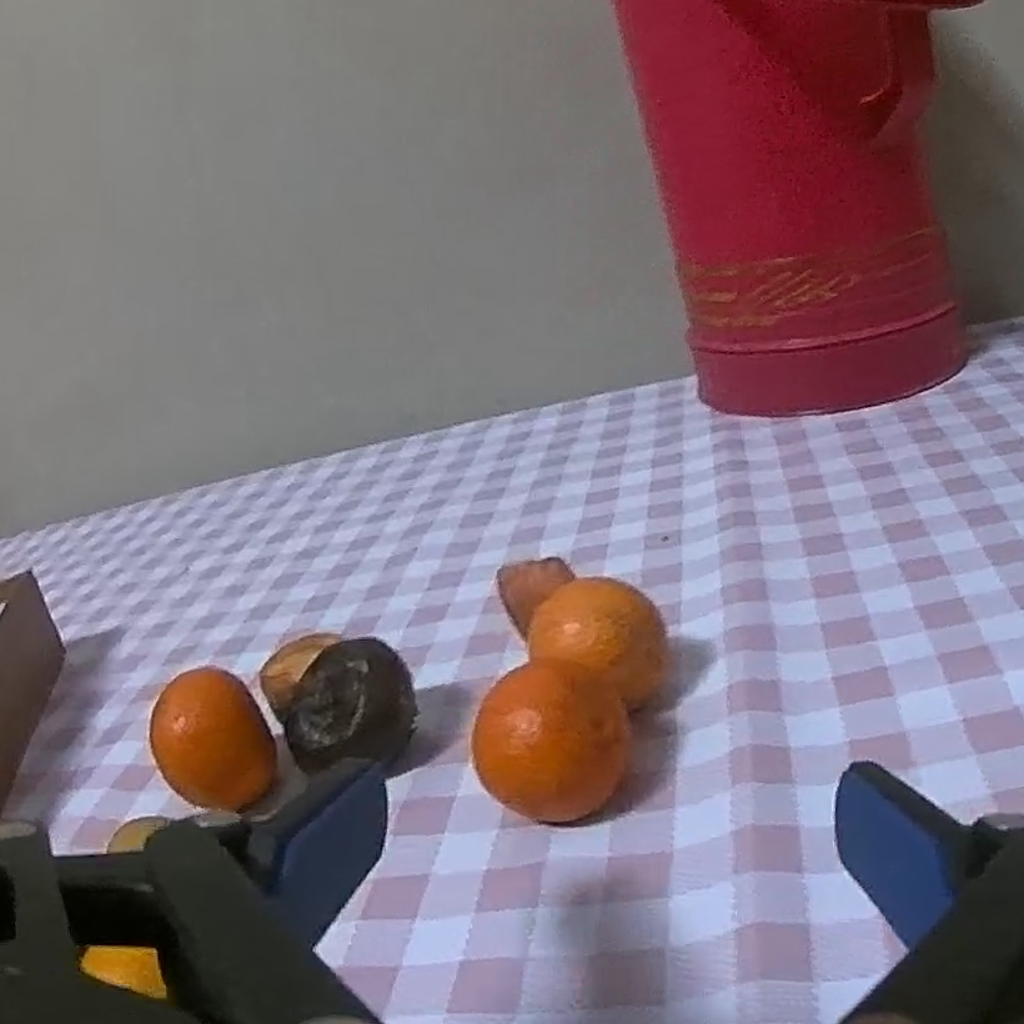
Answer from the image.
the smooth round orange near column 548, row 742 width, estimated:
36 mm.
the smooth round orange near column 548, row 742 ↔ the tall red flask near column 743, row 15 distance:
327 mm.
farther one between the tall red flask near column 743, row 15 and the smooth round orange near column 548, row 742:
The tall red flask.
